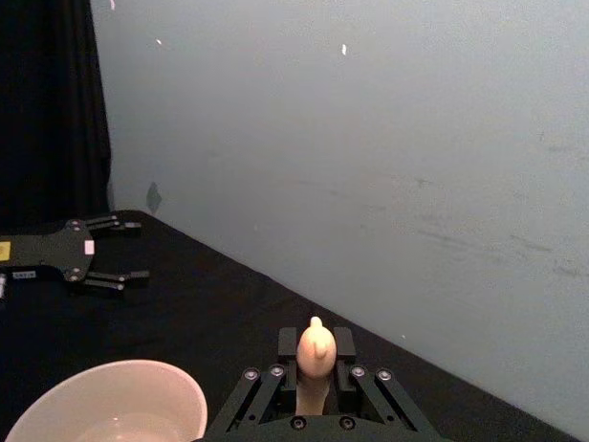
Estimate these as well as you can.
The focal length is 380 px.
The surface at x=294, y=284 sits 61.0cm from the camera.
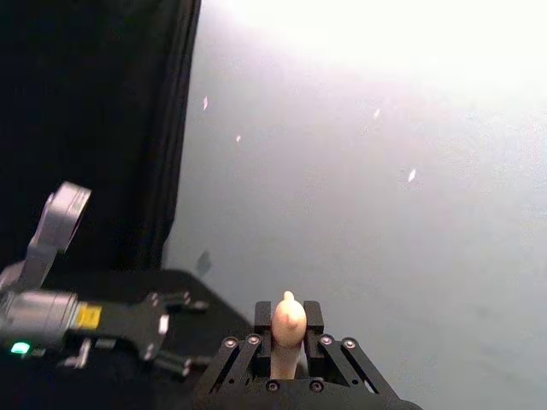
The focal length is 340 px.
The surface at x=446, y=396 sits 41.4cm from the camera.
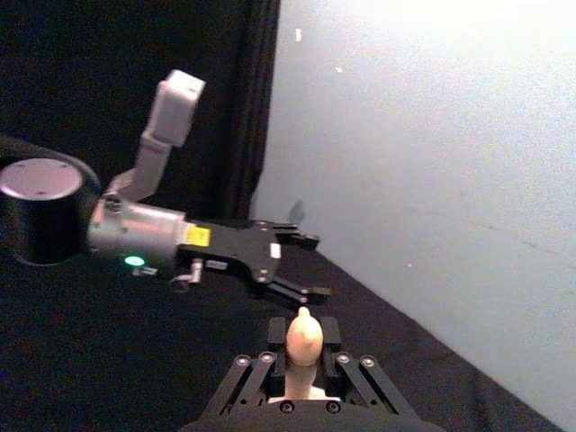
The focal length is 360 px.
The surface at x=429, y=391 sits 39.5cm from the camera.
